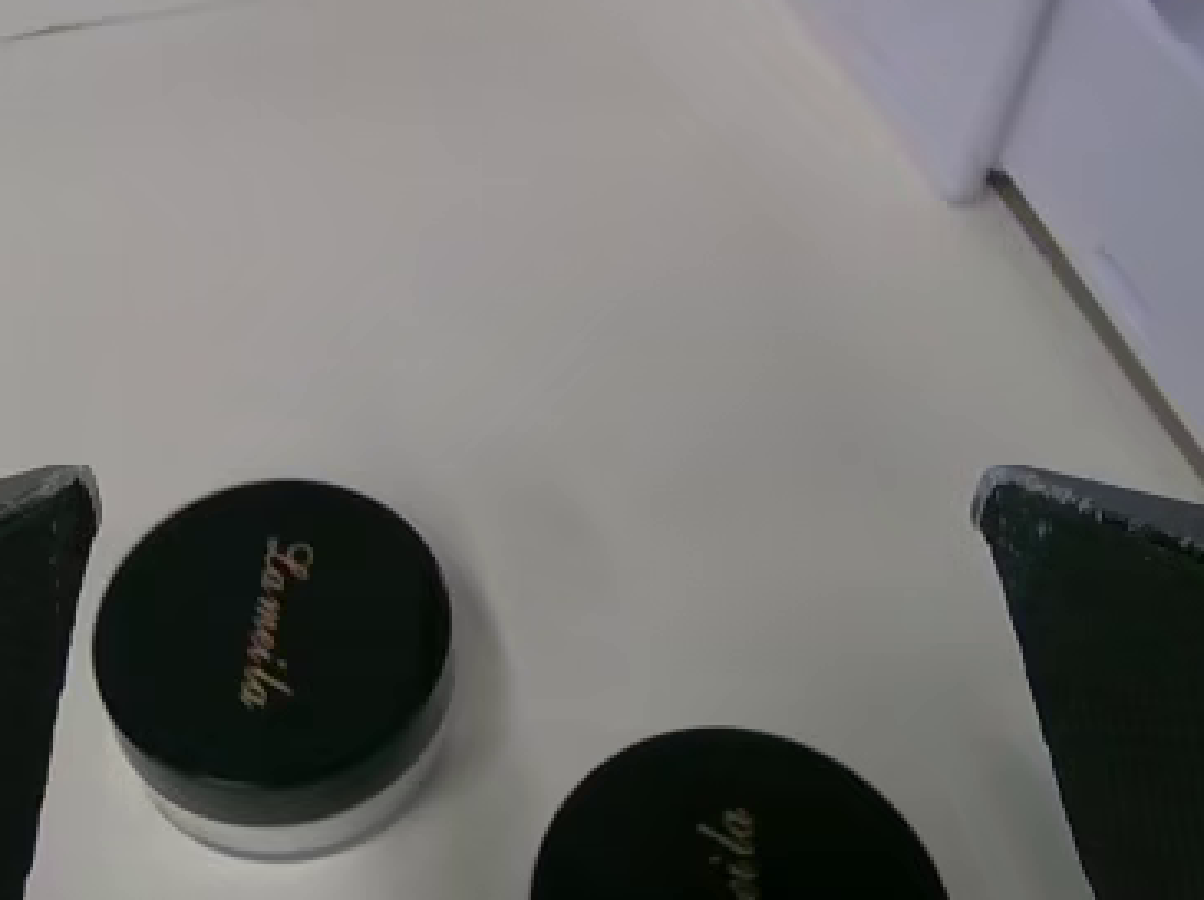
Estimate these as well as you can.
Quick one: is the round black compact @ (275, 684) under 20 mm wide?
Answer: no
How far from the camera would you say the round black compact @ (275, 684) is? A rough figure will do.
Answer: 190 mm
